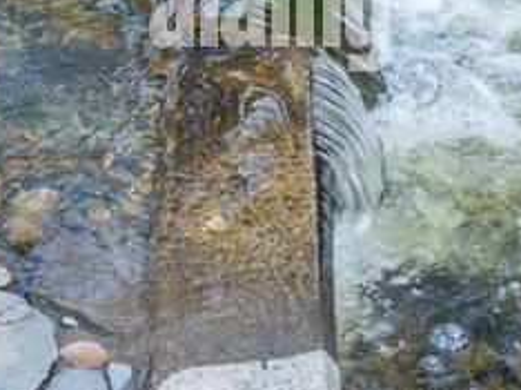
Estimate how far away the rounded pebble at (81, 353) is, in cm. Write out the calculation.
Endpoints: (59, 350), (109, 359)
Physical size ≈ 15.5 cm
Size in pixels = √((109 − 59)² + (359 − 350)²) = 51 px
Focal length ≈ 1140 px
Depth = focal length × physical size ÷ size in pixels = 1140 × 15.5 ÷ 51 = 346.5 cm
